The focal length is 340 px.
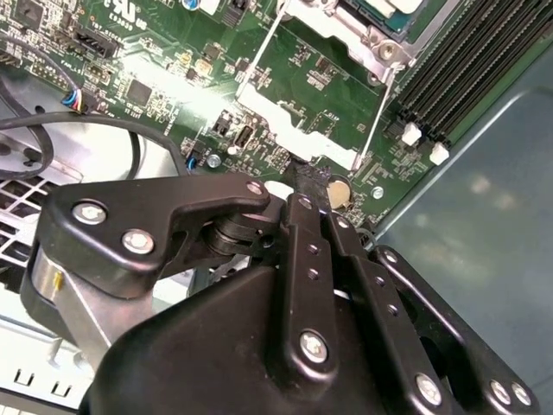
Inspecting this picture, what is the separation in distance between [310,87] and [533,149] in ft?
0.352

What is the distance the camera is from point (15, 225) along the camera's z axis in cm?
17.9

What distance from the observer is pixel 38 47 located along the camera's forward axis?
16.9 centimetres

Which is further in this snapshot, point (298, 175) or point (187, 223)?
point (298, 175)

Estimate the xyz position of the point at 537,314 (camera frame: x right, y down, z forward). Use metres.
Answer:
(0.091, 0.037, 0.117)

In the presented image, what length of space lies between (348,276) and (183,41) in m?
0.139

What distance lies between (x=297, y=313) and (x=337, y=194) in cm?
14.5

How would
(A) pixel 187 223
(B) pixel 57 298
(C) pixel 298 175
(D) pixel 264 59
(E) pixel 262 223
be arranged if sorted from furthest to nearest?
(D) pixel 264 59, (C) pixel 298 175, (E) pixel 262 223, (A) pixel 187 223, (B) pixel 57 298

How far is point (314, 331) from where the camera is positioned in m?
0.065

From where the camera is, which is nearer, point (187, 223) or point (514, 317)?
point (187, 223)

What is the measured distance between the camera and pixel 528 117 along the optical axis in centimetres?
16.2

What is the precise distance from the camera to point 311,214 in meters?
0.117

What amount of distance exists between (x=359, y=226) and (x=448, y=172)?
6.3 cm

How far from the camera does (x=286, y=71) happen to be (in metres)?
0.175

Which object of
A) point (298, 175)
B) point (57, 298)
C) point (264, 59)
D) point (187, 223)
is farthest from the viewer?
point (264, 59)

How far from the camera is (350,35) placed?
15.9 centimetres

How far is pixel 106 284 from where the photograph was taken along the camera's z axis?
0.067m

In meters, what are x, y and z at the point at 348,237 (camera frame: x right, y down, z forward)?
(0.026, 0.011, 0.121)

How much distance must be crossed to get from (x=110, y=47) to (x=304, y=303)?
165mm

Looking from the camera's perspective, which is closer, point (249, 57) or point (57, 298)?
point (57, 298)

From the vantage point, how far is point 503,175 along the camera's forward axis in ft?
0.521

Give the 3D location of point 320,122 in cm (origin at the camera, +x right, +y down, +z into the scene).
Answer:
(2.5, -4.6, 18.9)

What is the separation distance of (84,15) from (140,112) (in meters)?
0.050
